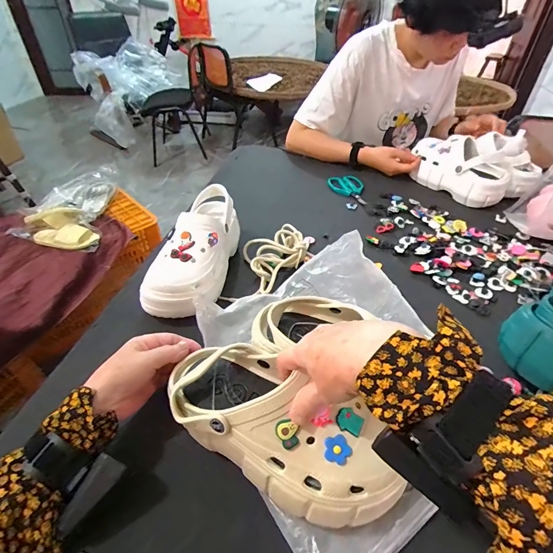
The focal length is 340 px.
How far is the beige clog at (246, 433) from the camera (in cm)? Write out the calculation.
Endpoints: (189, 354), (385, 512)
Real span ≈ 25.4 cm
Span in the image = √((385 - 189)² + (512 - 354)²) = 252 px
Depth = focal length × real span / span in the image = 340 × 25.4 / 252 = 34.3 cm
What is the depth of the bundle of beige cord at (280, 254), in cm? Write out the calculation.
Endpoints: (256, 293), (311, 242)
Real span ≈ 13.6 cm
Span in the image = √((311 - 256)² + (293 - 242)²) = 75 px
Depth = focal length × real span / span in the image = 340 × 13.6 / 75 = 61.7 cm
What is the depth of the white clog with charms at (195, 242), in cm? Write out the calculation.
Endpoints: (225, 187), (151, 315)
Real span ≈ 24.4 cm
Span in the image = √((225 - 151)² + (315 - 187)²) = 148 px
Depth = focal length × real span / span in the image = 340 × 24.4 / 148 = 56.1 cm
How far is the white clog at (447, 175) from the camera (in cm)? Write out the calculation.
Endpoints: (413, 148), (505, 193)
Real span ≈ 24.9 cm
Span in the image = √((505 - 413)² + (193 - 148)²) = 102 px
Depth = focal length × real span / span in the image = 340 × 24.9 / 102 = 83.0 cm
